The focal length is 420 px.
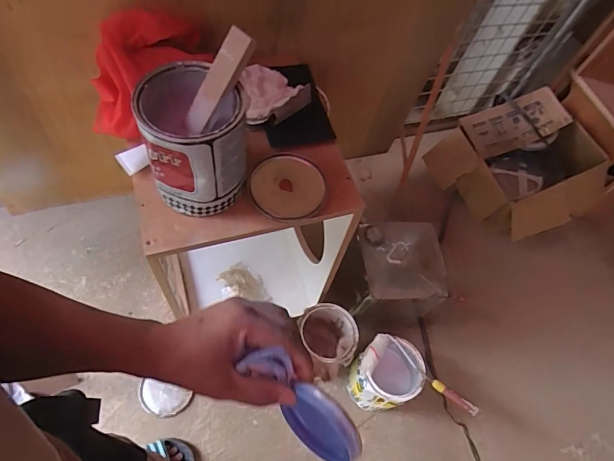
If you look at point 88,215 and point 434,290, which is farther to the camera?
point 88,215

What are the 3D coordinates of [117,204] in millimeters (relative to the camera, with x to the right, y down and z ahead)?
(-662, -90, 1440)

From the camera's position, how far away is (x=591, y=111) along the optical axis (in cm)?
143.9

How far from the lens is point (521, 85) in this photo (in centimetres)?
145.1

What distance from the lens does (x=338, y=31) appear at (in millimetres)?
995

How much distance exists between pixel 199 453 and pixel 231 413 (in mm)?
126

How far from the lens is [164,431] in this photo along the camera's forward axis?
111.5 cm

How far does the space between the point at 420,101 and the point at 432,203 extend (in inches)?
13.59

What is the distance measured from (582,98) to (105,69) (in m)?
1.458

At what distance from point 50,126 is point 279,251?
67.7 cm

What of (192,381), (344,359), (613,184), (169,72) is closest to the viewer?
(192,381)

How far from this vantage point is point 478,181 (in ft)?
4.528

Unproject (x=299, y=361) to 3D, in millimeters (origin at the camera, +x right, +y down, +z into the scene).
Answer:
(-6, 106, 339)

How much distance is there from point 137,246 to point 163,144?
947 millimetres

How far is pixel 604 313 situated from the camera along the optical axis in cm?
132.6

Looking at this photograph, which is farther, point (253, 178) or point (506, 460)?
point (506, 460)

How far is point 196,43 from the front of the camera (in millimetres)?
840

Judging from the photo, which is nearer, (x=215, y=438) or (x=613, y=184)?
(x=215, y=438)

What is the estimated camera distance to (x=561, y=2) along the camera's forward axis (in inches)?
47.71

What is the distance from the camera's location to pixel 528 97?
1418 mm

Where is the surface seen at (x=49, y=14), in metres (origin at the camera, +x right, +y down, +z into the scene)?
(-0.476, -0.399, 0.759)

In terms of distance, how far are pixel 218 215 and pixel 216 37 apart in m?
0.353

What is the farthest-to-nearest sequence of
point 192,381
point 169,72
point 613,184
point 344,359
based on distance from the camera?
1. point 613,184
2. point 344,359
3. point 169,72
4. point 192,381
